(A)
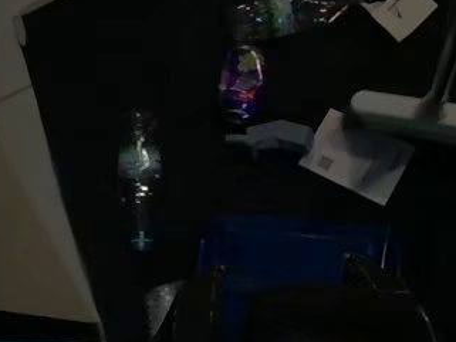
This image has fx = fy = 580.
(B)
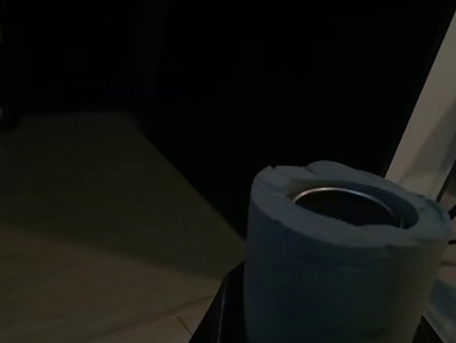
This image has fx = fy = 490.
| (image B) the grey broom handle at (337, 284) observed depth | 2.3 inches |
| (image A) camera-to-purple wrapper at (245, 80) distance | 29.2 inches |
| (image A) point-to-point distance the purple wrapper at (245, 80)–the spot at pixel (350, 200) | 7.9 inches |
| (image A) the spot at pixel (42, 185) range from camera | 32.7 inches |
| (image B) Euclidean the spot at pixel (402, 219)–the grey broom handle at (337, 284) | 0.7 inches |
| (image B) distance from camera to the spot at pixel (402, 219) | 2.7 inches |
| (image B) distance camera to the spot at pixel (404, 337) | 2.5 inches |
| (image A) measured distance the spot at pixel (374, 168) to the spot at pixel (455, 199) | 4.0 inches |
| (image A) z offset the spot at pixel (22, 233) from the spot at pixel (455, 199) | 5.0 inches |
